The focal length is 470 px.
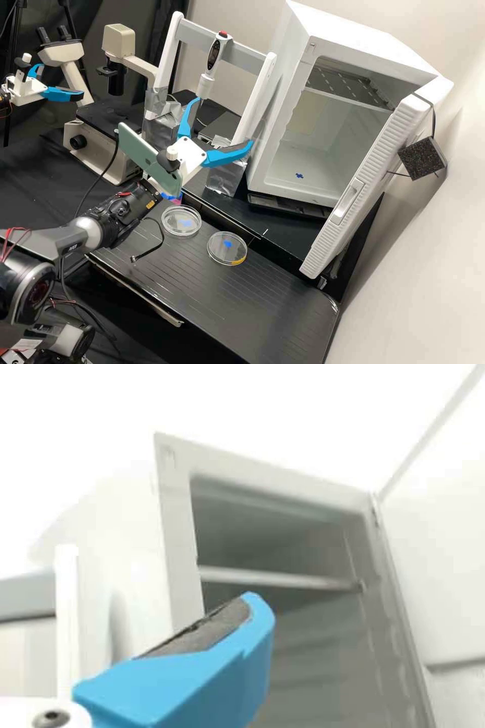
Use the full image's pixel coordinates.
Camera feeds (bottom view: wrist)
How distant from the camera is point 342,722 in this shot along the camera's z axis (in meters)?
0.58

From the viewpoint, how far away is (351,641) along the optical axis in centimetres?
58.3

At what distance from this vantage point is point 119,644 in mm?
409

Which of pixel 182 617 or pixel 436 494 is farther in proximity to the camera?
pixel 436 494

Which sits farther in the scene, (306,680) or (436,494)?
(306,680)

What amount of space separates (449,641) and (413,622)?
62mm

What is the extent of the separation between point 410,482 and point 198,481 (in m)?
0.22

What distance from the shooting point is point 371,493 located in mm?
579

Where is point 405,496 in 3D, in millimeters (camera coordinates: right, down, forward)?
(167, -51, 507)

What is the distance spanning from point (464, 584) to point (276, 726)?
0.33 meters

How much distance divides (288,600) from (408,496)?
0.22 metres

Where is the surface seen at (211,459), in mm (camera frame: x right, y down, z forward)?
(-28, -77, 420)

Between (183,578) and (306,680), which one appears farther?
(306,680)

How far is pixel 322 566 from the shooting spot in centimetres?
59.4

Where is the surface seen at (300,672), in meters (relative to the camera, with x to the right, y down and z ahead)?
(0.075, 0.167, 0.630)

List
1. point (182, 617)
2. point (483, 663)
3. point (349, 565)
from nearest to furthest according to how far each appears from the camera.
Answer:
1. point (182, 617)
2. point (483, 663)
3. point (349, 565)

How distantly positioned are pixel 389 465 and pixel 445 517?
0.380 feet

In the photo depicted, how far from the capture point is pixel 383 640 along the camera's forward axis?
55.4 cm

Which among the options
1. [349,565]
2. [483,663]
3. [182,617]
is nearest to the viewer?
[182,617]

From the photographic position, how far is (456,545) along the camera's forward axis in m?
0.43

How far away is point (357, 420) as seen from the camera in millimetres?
592

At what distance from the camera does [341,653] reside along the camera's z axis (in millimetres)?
592
